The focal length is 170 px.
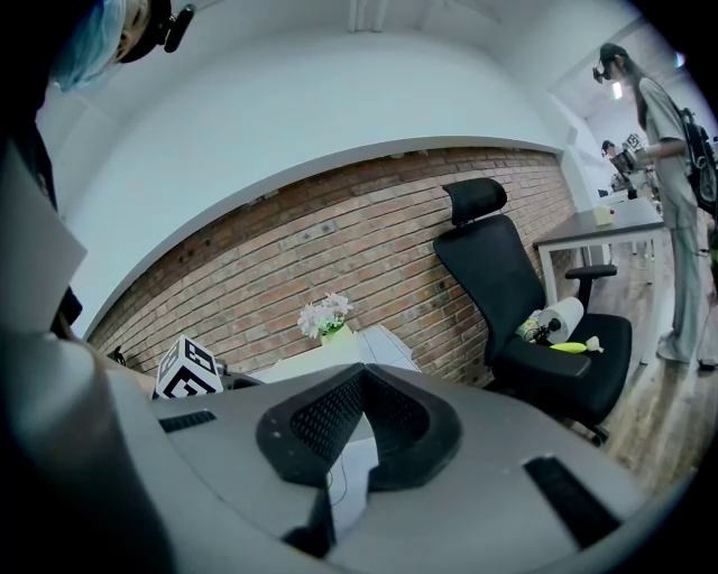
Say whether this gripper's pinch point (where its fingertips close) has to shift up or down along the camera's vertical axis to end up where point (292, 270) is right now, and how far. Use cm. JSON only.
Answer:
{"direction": "up", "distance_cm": 10.6}

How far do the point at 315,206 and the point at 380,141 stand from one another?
1.258ft

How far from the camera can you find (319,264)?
68.4 centimetres

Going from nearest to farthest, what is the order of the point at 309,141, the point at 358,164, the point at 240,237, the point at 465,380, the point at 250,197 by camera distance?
the point at 309,141
the point at 250,197
the point at 240,237
the point at 358,164
the point at 465,380

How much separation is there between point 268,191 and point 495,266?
3.299 feet

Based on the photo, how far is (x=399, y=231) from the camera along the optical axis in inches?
28.35

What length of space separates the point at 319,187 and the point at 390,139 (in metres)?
0.368

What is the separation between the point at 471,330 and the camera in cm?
76.8

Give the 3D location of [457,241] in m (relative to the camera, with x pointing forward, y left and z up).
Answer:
(0.639, -0.400, 0.175)

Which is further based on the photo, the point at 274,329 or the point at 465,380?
the point at 465,380

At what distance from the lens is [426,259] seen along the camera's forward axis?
28.90 inches

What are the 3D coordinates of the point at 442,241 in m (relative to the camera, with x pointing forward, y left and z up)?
(0.635, -0.330, 0.169)

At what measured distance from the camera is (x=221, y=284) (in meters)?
0.637

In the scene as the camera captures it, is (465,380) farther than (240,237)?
Yes

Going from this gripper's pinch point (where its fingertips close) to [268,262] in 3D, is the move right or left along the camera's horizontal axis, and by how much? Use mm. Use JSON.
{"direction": "left", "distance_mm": 381}

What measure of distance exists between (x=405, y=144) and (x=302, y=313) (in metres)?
0.830

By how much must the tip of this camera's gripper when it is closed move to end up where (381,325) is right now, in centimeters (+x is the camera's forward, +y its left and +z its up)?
(60.6, -9.8, -12.9)

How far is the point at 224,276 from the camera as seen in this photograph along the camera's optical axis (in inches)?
25.14

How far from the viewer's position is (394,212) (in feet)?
2.353

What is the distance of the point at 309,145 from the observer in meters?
0.533

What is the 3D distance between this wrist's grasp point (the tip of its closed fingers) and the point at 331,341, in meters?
0.464

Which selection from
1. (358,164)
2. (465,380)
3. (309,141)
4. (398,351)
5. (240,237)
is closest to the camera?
(398,351)

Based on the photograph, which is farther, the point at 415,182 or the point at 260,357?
the point at 415,182

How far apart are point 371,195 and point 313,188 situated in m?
0.260

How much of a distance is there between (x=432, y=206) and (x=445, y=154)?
0.374 m

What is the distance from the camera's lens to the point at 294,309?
67.4cm

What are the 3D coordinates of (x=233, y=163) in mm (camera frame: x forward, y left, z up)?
(498, 507, 483)
